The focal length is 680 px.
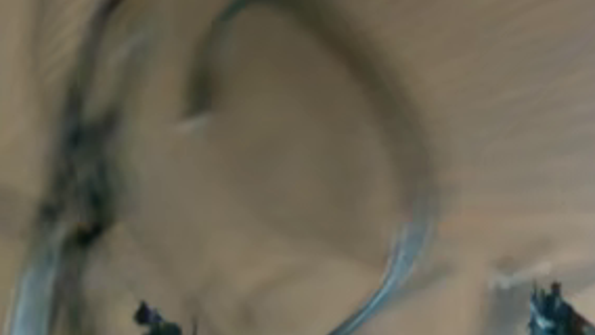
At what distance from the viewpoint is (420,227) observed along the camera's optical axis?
0.850 ft

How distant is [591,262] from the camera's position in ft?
0.660

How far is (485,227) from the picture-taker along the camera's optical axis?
0.233 meters

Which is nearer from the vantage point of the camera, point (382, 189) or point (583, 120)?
point (583, 120)

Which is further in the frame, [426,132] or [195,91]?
[195,91]

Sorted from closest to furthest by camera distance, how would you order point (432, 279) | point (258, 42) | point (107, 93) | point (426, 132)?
point (426, 132), point (432, 279), point (258, 42), point (107, 93)

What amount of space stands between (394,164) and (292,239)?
98 mm

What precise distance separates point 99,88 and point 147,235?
0.112m

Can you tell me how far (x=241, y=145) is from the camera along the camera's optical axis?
349mm

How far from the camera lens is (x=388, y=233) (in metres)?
0.276

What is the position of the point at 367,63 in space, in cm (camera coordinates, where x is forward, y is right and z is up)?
(25.2, 2.7, 3.9)

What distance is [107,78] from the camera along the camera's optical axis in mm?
472

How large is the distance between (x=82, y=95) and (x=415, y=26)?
0.362 meters

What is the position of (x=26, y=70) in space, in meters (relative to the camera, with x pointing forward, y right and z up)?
(0.636, -0.248, 0.090)

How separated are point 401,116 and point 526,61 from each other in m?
0.061

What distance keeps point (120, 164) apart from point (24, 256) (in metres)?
0.458

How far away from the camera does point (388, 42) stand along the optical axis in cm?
23.9

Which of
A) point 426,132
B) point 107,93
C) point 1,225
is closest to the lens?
point 426,132

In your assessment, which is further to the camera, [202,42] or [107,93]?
[107,93]

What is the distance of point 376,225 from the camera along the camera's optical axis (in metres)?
0.281

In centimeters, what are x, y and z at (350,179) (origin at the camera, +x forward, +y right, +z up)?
(28.5, 2.3, -0.5)

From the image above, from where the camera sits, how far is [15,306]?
0.885m

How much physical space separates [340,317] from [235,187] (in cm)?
9.1
